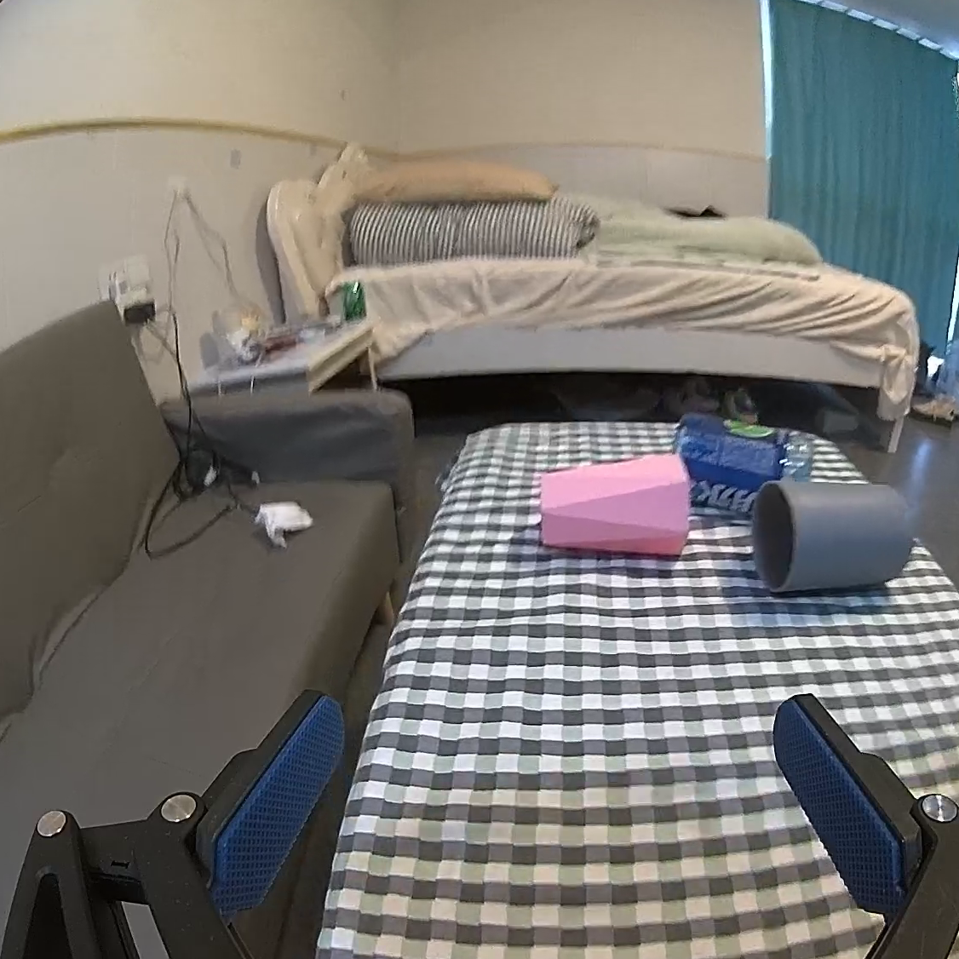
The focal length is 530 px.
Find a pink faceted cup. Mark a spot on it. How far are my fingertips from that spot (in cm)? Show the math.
Where the fingertips would meet: at (556, 684), depth ≈ 13.1 cm
Pink faceted cup: at (616, 510), depth ≈ 33.1 cm
Forward = object depth - fingertip depth = 33.1 - 13.1 = 20.0 cm
Right of the fingertips ≈ 3.8 cm
Down from the fingertips ≈ -5.9 cm
Total distance = √(forward² + right² + down²) = √(20.0² + 3.8² + (-5.9)²) = 21.2 cm
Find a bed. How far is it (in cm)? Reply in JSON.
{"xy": [620, 306], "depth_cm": 143.7}
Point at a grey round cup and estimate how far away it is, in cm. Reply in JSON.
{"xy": [833, 537], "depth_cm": 28.3}
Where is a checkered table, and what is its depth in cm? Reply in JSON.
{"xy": [620, 774], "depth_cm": 22.4}
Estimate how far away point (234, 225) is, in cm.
107.9
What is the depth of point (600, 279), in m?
1.404
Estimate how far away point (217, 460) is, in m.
0.870
